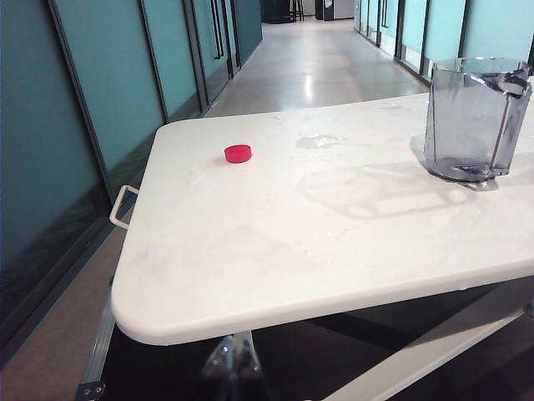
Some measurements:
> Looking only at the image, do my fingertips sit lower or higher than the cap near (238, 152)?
Lower
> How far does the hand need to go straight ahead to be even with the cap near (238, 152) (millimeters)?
About 362 mm
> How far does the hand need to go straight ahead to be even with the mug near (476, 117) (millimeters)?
About 251 mm
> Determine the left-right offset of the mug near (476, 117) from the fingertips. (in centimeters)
Right by 17.6 cm
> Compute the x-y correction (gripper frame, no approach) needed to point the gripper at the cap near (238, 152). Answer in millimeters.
Left by 38 mm, down by 90 mm
